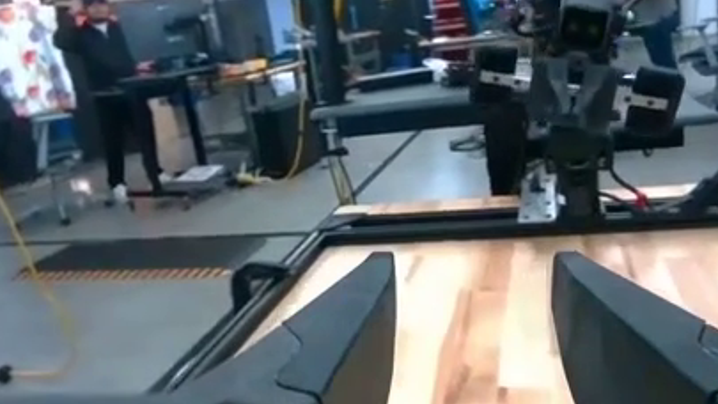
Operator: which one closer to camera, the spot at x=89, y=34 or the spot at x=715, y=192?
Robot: the spot at x=715, y=192
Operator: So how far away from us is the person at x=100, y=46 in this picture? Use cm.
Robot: 439 cm
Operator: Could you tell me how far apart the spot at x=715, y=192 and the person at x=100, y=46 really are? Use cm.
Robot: 454 cm
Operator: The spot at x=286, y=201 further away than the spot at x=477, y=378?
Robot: yes
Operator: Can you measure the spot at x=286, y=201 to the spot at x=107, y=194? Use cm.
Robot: 163 cm
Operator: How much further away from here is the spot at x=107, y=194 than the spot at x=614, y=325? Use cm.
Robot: 483 cm
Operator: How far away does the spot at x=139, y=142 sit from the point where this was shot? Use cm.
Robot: 457 cm
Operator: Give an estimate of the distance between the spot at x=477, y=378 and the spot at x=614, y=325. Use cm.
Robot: 45 cm
